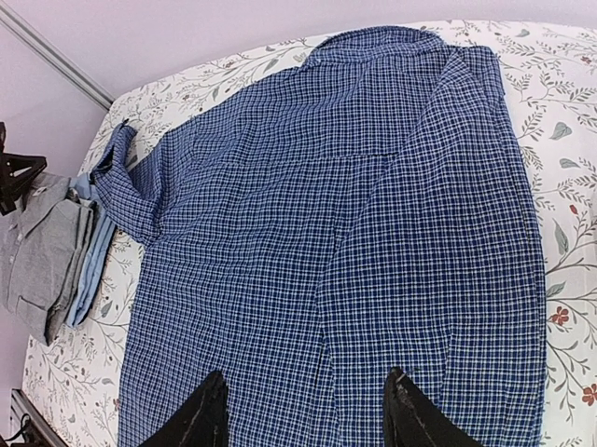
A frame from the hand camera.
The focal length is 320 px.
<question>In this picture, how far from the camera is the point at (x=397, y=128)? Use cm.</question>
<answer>Close to 30.9 cm.</answer>
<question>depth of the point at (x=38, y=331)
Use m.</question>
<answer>I'd say 0.317 m.</answer>
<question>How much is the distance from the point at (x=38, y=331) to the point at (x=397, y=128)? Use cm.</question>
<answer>Looks like 52.5 cm.</answer>
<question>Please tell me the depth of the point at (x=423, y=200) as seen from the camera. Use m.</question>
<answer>0.254 m, roughly.</answer>
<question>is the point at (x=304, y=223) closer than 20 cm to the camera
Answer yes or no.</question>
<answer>no</answer>
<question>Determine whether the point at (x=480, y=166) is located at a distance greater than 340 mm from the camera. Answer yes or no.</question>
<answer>no</answer>
